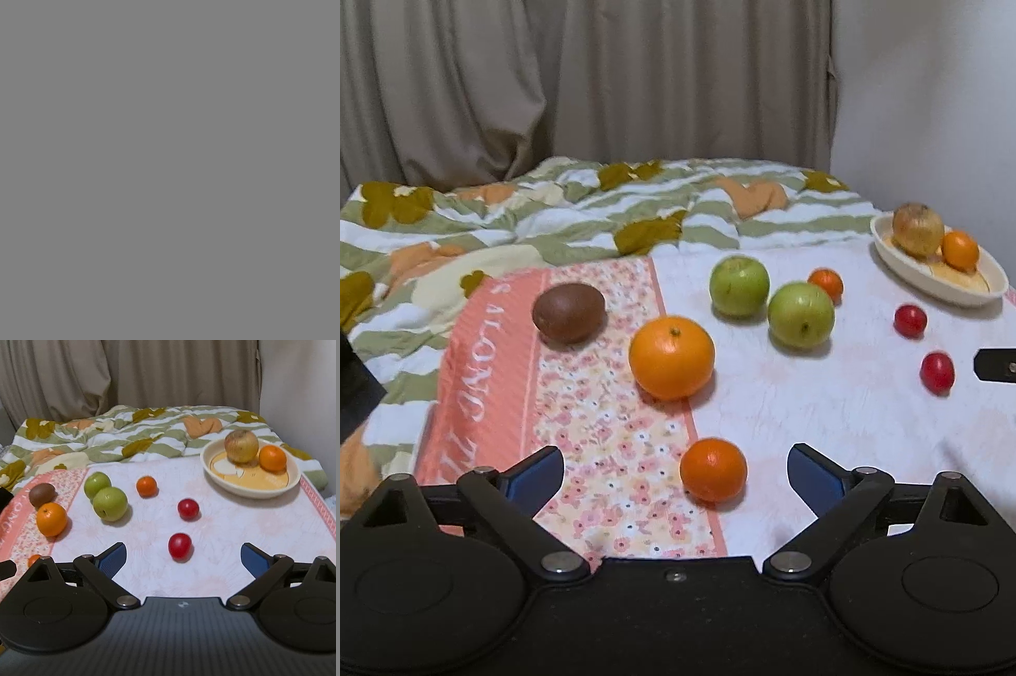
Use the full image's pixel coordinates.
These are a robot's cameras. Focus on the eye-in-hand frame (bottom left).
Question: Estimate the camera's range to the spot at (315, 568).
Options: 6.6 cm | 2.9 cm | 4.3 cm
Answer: 6.6 cm

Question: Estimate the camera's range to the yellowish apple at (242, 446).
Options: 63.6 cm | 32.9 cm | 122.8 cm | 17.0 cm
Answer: 32.9 cm

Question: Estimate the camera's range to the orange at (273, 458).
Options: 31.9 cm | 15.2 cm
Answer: 31.9 cm

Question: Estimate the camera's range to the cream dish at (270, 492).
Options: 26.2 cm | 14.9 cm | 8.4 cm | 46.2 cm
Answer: 26.2 cm

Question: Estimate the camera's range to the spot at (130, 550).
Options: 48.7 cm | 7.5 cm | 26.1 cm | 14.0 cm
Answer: 26.1 cm

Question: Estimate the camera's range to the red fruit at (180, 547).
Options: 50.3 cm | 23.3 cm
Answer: 23.3 cm

